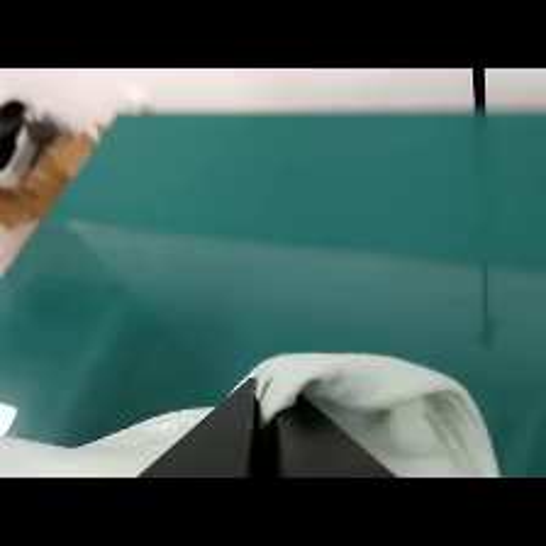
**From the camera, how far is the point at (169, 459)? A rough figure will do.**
about 0.11 metres

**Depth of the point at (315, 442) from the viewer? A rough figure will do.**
about 0.12 metres

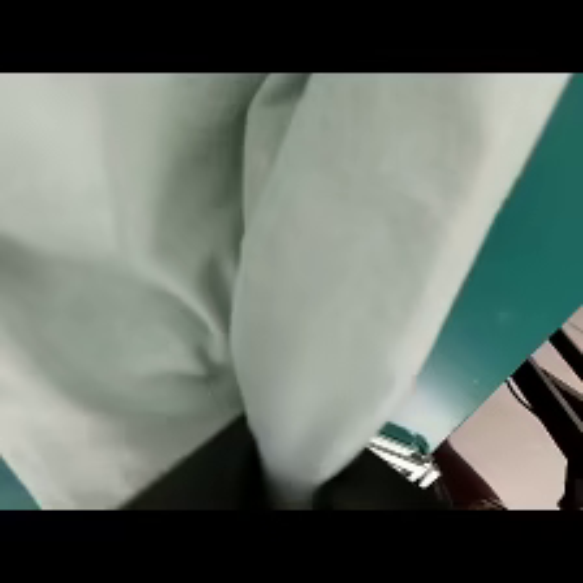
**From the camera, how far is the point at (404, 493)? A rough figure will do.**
about 0.11 metres

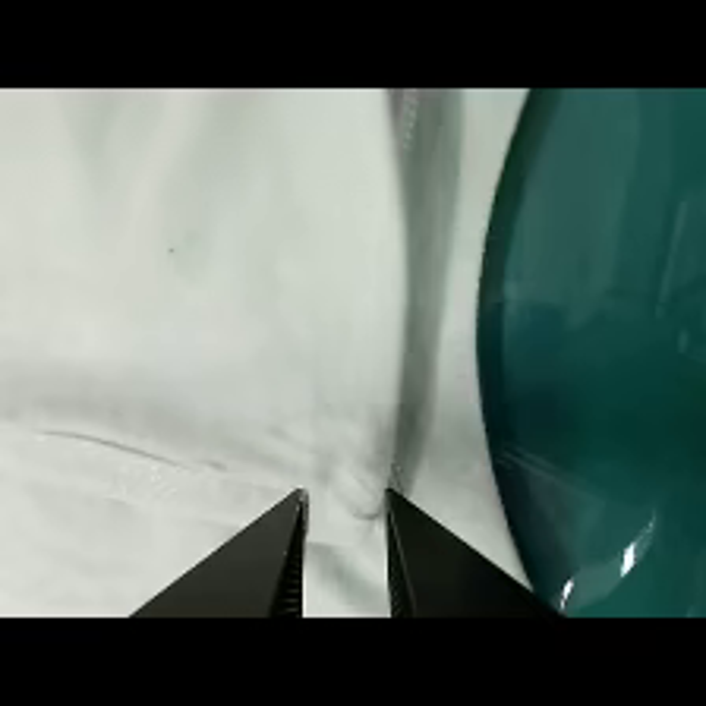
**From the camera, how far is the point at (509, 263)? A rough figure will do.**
about 0.18 metres

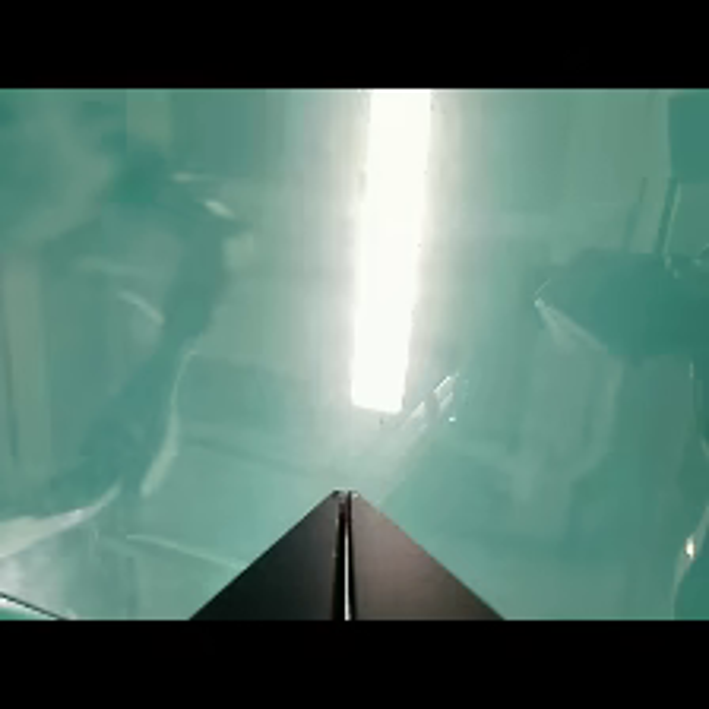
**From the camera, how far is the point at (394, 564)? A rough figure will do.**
about 0.12 metres

